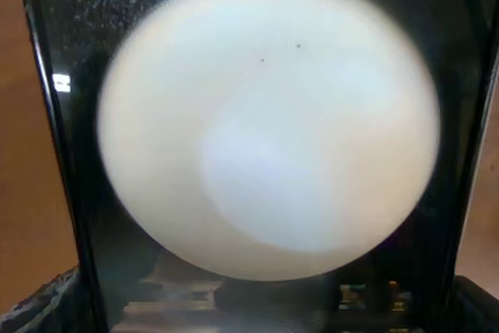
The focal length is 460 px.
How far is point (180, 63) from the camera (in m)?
0.070
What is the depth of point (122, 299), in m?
0.089
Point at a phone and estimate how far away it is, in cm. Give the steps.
Location: (269, 136)
Edges: (54, 136), (481, 136)
Size in pixels = 481 − 54 = 427 px
Actual size ≈ 7.2 cm
Depth = focal length × actual size ÷ size in pixels = 460 × 7.2 ÷ 427 = 7.8 cm
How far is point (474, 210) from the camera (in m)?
0.473
